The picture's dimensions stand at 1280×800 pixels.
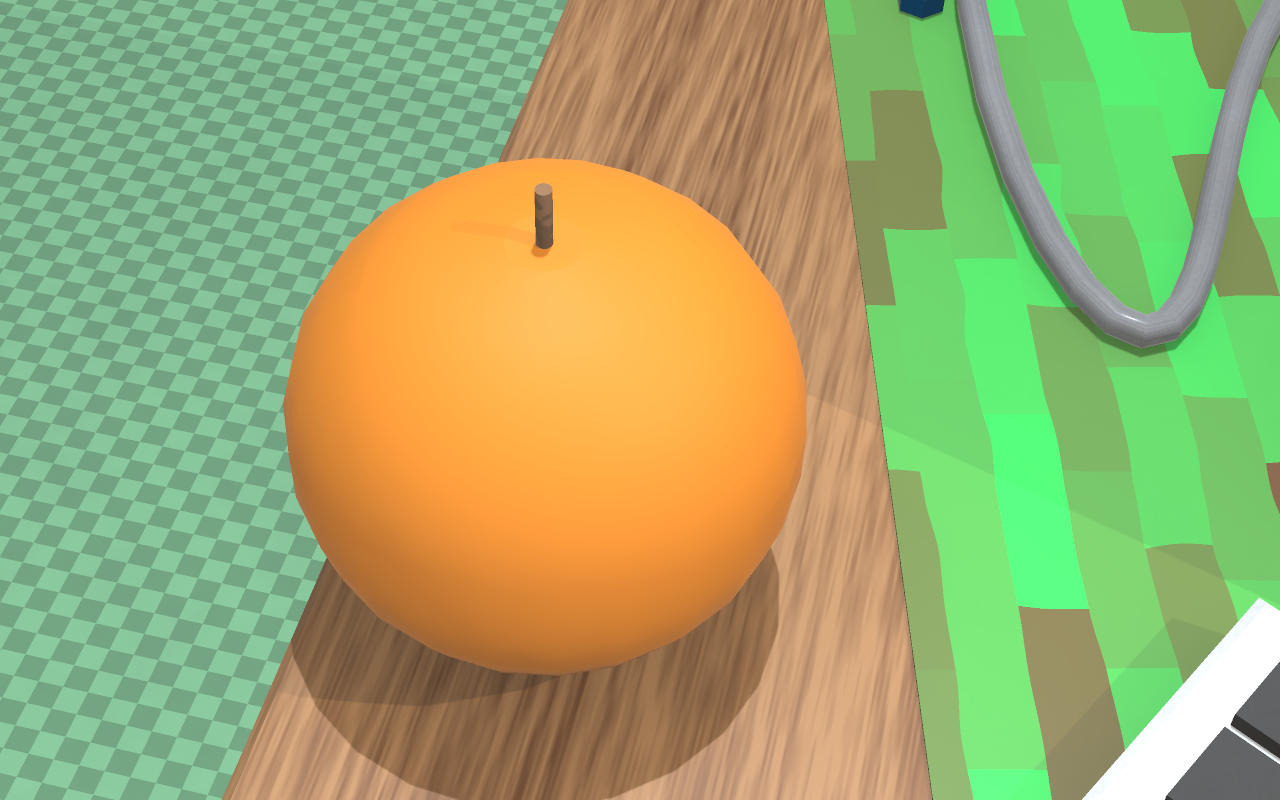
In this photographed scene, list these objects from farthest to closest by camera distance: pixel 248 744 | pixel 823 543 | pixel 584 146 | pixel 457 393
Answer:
pixel 584 146, pixel 823 543, pixel 248 744, pixel 457 393

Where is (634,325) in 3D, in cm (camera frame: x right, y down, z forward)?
(-0.1, -1.0, 26.8)

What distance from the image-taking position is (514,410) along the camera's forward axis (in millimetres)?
263

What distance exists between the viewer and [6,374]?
147.5cm

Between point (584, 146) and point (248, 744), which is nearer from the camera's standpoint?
point (248, 744)

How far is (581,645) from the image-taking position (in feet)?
0.920

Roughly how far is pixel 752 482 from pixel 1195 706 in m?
0.079

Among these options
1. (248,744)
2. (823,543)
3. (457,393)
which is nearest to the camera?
(457,393)

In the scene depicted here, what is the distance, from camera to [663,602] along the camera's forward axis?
0.279 m

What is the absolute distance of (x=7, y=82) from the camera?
1.701m

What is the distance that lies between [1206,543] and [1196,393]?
0.035 meters

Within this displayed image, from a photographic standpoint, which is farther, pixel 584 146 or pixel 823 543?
pixel 584 146

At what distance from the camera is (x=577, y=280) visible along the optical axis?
0.271 m

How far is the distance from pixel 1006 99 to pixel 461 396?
182mm

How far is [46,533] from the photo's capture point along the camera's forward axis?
1376 mm

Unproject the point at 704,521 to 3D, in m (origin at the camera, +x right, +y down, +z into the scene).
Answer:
(0.009, 0.017, 0.273)

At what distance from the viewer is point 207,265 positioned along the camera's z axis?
155.7 cm

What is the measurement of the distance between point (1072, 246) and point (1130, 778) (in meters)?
0.122

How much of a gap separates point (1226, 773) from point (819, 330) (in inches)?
4.67

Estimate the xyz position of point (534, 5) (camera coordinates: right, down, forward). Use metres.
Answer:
(-0.097, -0.364, 1.791)

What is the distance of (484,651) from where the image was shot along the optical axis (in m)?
0.283

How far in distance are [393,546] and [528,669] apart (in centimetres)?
3.1

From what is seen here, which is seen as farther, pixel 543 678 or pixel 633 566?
pixel 543 678
